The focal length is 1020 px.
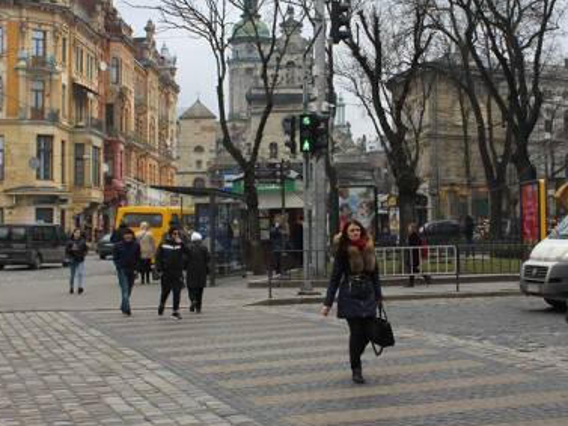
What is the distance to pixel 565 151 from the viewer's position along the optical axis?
255ft

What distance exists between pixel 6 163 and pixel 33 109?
13.5 feet

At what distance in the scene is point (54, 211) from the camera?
69.6 metres

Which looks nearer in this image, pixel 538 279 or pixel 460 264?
pixel 538 279

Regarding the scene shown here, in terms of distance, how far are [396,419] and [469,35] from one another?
29.1 meters

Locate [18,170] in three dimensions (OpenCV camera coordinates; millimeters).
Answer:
(-17255, -2777, 67726)

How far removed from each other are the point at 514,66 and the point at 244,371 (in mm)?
26868

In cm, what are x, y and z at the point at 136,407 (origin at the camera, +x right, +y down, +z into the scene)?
(-134, 177, 949)

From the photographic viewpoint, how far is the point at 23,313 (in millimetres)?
20738

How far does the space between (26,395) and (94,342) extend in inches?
184

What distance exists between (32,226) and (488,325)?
30.9m

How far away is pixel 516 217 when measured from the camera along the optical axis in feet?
122

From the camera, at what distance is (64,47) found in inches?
2824

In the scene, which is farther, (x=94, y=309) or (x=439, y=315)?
(x=94, y=309)

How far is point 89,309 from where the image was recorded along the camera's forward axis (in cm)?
2146

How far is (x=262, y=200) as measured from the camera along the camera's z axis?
43.9 metres

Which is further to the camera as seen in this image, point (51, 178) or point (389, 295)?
point (51, 178)

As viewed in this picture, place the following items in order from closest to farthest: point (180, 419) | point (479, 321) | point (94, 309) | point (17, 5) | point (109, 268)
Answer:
point (180, 419)
point (479, 321)
point (94, 309)
point (109, 268)
point (17, 5)

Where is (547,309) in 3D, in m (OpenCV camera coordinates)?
(4.85, 1.78, 18.57)

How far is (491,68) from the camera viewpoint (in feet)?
156

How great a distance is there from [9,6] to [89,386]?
60754 mm

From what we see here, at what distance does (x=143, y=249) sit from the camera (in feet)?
97.5

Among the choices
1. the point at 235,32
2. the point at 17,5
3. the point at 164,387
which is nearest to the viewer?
the point at 164,387
